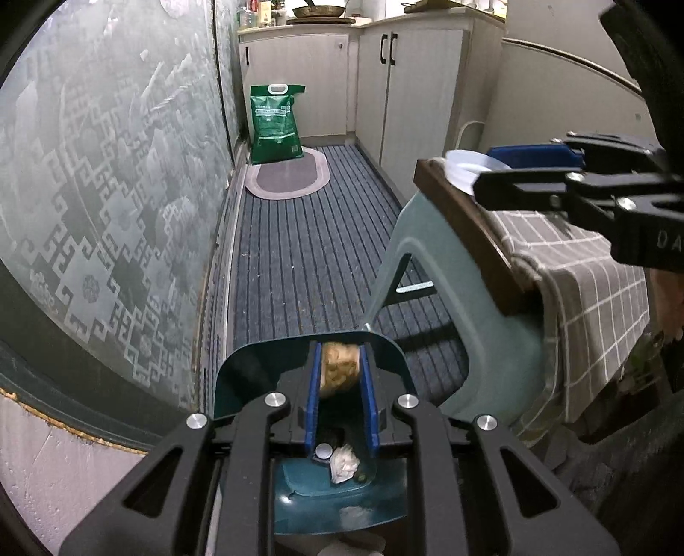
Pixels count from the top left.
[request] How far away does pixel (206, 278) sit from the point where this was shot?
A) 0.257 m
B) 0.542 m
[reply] B)
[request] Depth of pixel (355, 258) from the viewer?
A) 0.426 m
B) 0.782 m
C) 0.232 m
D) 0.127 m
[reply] B)
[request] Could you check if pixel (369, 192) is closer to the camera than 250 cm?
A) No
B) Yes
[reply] B)
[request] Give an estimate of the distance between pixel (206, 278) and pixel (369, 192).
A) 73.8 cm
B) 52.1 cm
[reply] A)
